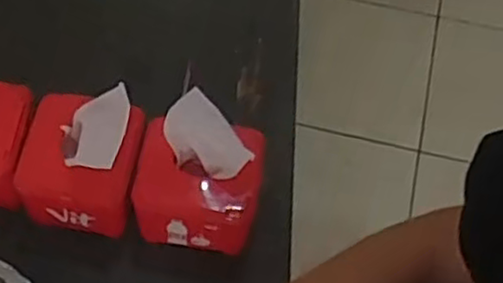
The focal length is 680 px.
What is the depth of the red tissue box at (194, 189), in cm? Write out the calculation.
Opposite edges: (196, 88), (196, 250)
True span ≈ 17.3 cm
Apparent span = 250 − 88 = 162 px
Depth = focal length × true span ÷ apparent span = 680 × 17.3 ÷ 162 = 72.6 cm
